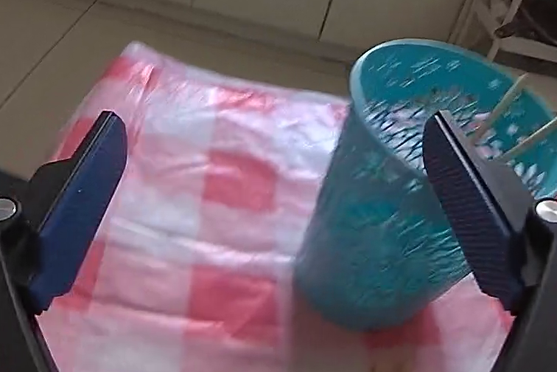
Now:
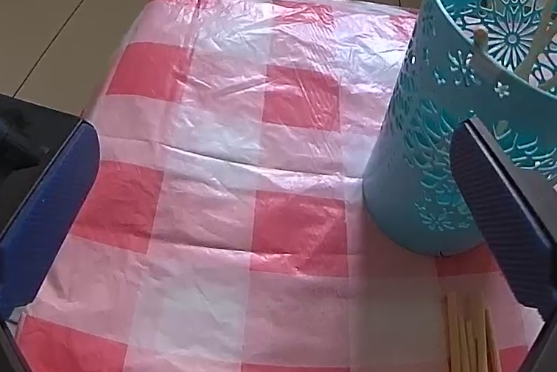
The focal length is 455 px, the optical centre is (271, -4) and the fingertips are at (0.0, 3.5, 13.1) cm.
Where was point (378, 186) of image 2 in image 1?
[307, 266]
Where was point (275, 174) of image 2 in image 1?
[212, 250]
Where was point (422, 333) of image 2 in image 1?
out of view
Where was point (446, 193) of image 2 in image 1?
[371, 272]
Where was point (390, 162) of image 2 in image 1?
[320, 243]
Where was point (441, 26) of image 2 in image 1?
[368, 126]
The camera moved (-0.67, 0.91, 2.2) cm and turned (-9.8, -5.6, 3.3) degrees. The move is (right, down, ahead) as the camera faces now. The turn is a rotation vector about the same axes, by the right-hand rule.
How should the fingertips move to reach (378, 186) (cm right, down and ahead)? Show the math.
Same point in image 1: (307, 266)
Lens distortion: too large to triangulate
Depth by eye: about 24.4 cm
Right of the camera: about 6.2 cm
Down from the camera: about 11.0 cm
Offset = (right, down, depth) - fingertips = (6.2, 11.0, 24.4) - (0.0, 3.5, 13.1) = (6.2, 7.5, 11.3) cm
Between the fingers? no
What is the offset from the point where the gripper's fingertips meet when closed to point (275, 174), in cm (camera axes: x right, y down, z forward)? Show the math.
Same point in image 1: (212, 250)
Lens distortion: too large to triangulate
Depth by eye: about 27.3 cm
Right of the camera: about 0.3 cm
Down from the camera: about 11.2 cm
Offset = (right, down, depth) - fingertips = (0.3, 11.2, 27.3) - (0.0, 3.5, 13.1) = (0.3, 7.7, 14.2) cm
Between the fingers? no
